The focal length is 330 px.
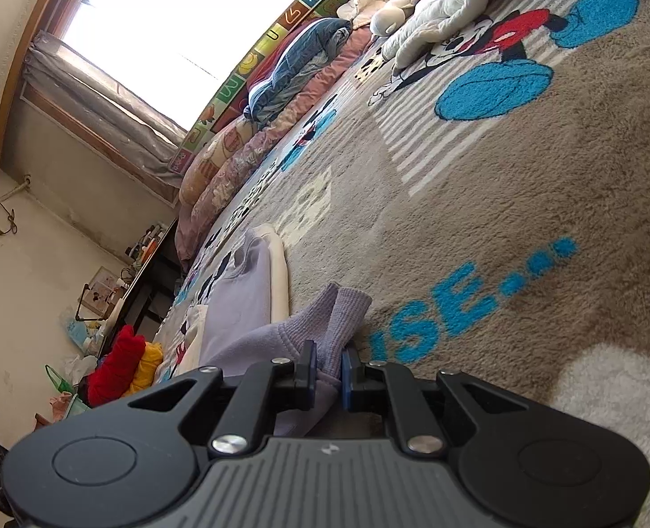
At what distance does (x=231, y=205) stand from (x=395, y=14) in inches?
37.61

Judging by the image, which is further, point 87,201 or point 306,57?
point 87,201

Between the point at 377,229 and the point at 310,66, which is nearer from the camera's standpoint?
the point at 377,229

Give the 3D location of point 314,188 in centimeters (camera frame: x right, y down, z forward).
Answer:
(-1.4, -9.8, 42.2)

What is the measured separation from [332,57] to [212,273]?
94.6 centimetres

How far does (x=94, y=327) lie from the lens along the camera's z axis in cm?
165.6

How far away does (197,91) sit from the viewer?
62.96 inches

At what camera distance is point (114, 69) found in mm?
1450

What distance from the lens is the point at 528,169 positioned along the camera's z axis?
0.430 ft

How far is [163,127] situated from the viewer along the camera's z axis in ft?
5.403

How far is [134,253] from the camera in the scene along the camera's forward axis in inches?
84.90

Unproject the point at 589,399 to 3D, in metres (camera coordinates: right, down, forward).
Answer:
(0.074, 0.038, 0.066)

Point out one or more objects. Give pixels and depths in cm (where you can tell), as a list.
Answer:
- soft toy [386, 21]: 77.4 cm
- sunlit window [162, 35]

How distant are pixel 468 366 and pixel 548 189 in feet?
0.265

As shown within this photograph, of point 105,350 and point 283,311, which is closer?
point 283,311

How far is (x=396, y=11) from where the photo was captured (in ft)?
2.486

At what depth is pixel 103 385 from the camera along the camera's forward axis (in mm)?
565

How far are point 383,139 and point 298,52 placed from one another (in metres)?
1.083
